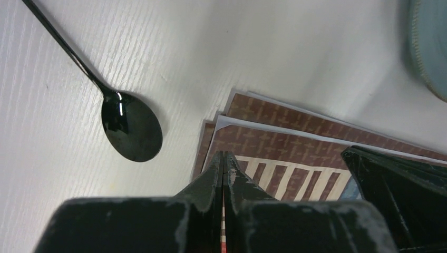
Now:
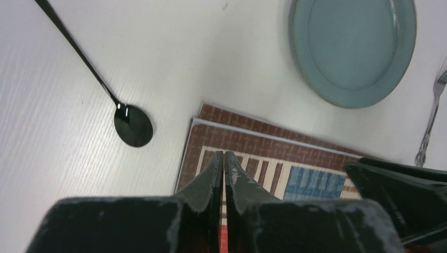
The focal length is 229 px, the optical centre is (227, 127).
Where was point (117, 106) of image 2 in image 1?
[106, 98]
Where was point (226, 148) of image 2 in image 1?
[264, 157]
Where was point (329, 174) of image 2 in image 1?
hidden
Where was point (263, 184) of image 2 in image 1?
[310, 197]
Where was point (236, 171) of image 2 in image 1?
on the gripper
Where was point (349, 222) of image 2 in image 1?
on the gripper
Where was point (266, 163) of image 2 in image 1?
[318, 173]
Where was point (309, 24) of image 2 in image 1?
out of view
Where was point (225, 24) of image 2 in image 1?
out of view
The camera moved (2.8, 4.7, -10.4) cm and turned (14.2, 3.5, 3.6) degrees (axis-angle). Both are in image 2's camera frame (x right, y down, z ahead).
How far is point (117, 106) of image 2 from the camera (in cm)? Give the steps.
In image 1: (106, 98)
Lens distortion: small
Without the rotation = (106, 98) rotated by (-14.2, -3.5, -3.6) degrees = (87, 163)
Disparity in y = 163 − 106 = 57 px
Pixels from centre = 163 − 127 = 36 px
Depth = (focal length × move down − pixels from centre × move ahead) ÷ disparity = (229 × 4.7 − 36 × (-10.4)) ÷ 57 = (1076.3 − (-374.4)) ÷ 57 = 1450.7 ÷ 57 = 25.5 cm
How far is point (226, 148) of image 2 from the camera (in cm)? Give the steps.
In image 1: (264, 157)
Lens distortion: small
Without the rotation = (264, 157) rotated by (-14.2, -3.5, -3.6) degrees = (255, 215)
Disparity in y = 215 − 148 = 67 px
Pixels from centre = 215 − 127 = 88 px
Depth = (focal length × move down − pixels from centre × move ahead) ÷ disparity = (229 × 4.7 − 88 × (-10.4)) ÷ 67 = (1076.3 − (-915.2)) ÷ 67 = 1991.5 ÷ 67 = 29.7 cm
